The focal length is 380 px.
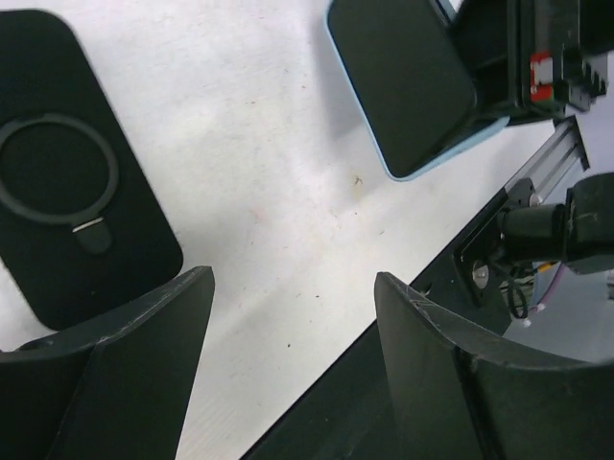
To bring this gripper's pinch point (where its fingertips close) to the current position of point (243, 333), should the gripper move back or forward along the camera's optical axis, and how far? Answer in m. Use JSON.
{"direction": "forward", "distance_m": 0.091}

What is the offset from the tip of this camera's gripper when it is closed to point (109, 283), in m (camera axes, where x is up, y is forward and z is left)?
(-0.008, 0.040, 0.094)

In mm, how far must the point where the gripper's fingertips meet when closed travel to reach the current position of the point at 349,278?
154

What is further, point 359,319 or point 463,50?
point 359,319

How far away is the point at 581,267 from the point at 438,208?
14.8 cm

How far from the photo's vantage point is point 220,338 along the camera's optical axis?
232 millimetres

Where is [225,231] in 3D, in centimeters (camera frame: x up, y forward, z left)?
(0.2, 24.0, 5.0)

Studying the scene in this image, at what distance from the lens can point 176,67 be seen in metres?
0.23

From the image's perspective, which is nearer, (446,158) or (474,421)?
(474,421)

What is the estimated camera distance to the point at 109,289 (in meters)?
0.19

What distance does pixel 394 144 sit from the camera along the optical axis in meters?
0.22

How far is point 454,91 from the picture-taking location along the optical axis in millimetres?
183

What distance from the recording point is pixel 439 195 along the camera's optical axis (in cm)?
37.8

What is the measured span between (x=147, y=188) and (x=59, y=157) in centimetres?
4.3

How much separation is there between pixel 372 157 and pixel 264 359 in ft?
0.62

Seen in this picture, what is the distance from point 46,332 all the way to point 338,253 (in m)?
0.19

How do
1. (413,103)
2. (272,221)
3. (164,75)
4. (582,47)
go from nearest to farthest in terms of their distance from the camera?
1. (582,47)
2. (413,103)
3. (164,75)
4. (272,221)

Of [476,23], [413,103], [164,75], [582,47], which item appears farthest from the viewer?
[164,75]

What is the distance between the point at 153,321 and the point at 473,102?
0.16 m

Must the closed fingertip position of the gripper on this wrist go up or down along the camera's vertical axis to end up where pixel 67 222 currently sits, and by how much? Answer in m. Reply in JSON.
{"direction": "up", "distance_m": 0.023}

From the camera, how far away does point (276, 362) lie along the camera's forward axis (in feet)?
0.83

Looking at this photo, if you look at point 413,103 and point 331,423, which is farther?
point 331,423

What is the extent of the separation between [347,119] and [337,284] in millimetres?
136

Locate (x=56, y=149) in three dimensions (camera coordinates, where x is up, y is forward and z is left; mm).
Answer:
(41, 181, 121)

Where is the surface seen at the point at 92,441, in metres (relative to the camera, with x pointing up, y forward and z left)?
(-0.040, 0.072, 0.041)

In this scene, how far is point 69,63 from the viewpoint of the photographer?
0.19 metres

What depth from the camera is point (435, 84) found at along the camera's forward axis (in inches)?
7.54
